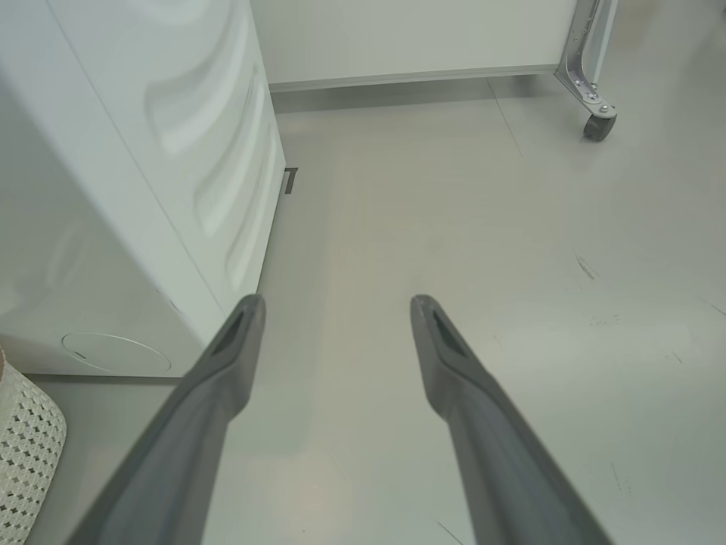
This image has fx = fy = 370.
Compared with point column 606, row 450, is point column 606, row 110 closer to the camera?
No
For this photo, is point column 342, row 38 or point column 648, row 307 closer to the camera? Reply in plain English.
Point column 648, row 307.
Let me know the depth of point column 463, row 399. In millimetres, please. Reply in plain English.
Somewhere near 80 mm.
Identify the one closer to the camera: point column 350, row 132 or point column 385, row 232. Reply in plain English.
Going with point column 385, row 232.
Now find how far point column 648, row 307 is from point column 606, row 450. In millimetres, please. Reply in plain English.
approx 215 mm
